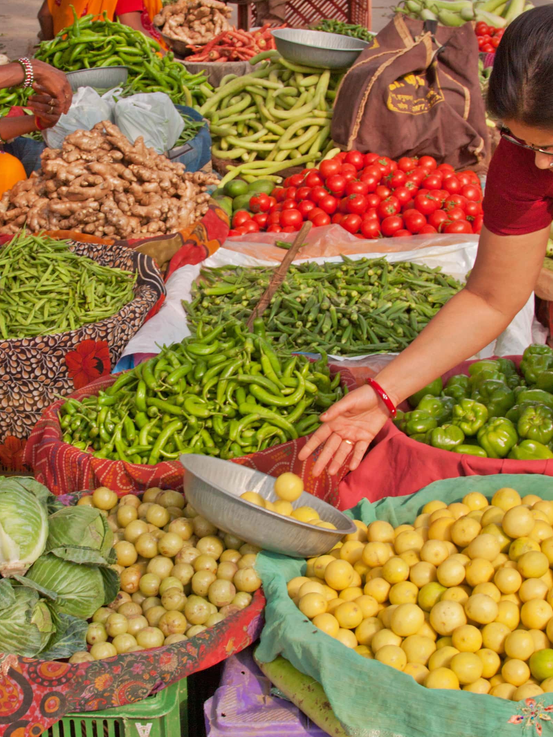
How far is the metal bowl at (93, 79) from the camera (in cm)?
590.6
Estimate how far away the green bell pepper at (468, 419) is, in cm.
319.7
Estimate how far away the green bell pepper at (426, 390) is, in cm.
343.4
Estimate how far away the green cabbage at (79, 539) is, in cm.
271.5
